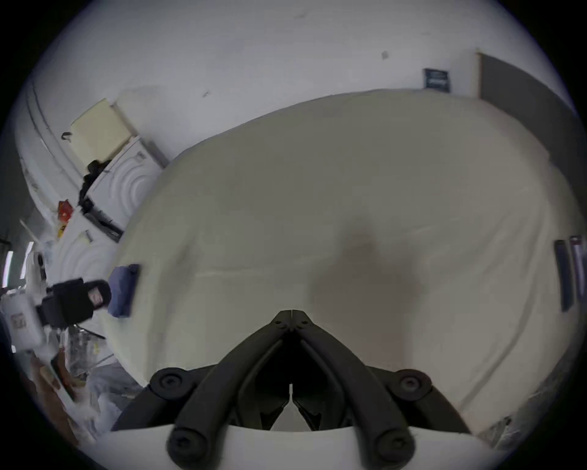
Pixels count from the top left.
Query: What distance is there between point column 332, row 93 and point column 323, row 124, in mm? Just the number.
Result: 466
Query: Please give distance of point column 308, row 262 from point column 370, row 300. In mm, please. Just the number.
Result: 94
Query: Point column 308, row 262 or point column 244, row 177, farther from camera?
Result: point column 244, row 177
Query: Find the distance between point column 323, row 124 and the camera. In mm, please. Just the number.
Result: 450
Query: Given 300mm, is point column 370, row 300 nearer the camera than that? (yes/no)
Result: yes
